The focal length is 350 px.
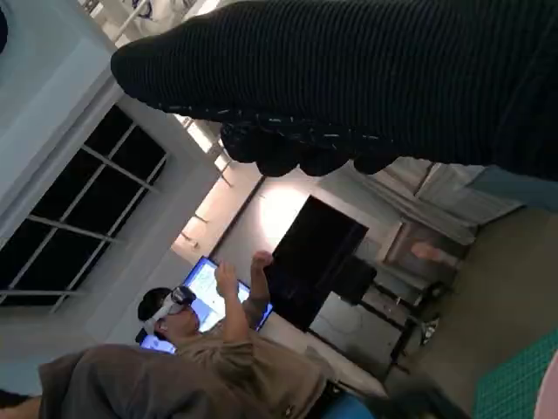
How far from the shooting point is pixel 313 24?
0.063 meters

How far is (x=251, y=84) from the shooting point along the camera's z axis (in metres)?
0.070

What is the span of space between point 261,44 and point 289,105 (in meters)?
0.012

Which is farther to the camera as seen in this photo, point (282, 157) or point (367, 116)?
point (282, 157)

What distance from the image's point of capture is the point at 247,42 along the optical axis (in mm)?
68

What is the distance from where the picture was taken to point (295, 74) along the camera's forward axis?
0.214ft

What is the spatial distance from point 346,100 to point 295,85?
0.010 meters

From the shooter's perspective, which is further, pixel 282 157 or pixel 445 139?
pixel 282 157

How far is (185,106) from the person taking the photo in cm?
8.0

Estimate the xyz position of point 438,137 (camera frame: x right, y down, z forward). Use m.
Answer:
(0.027, -0.012, 0.059)

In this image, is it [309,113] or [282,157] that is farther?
[282,157]

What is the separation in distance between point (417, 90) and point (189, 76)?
0.046 m

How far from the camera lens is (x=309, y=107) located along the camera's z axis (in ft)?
0.219

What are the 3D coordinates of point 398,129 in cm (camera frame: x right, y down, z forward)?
(2.1, -1.4, 6.2)

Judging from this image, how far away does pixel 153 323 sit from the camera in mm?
1259

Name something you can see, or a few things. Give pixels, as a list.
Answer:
- person [193,350]

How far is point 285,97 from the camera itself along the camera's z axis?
0.222 ft

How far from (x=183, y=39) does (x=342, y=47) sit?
0.116 ft
